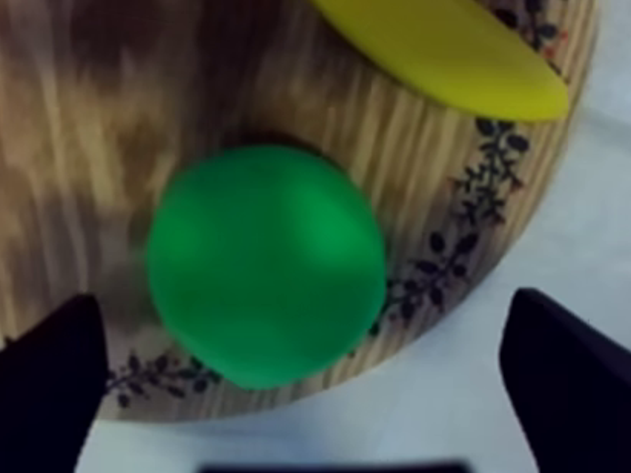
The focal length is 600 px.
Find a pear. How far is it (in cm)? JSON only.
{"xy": [266, 263], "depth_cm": 15.1}
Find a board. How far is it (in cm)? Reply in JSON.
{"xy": [168, 71], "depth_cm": 18.5}
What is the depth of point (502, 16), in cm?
17.1
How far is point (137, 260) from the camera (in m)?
0.214
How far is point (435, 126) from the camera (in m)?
0.191
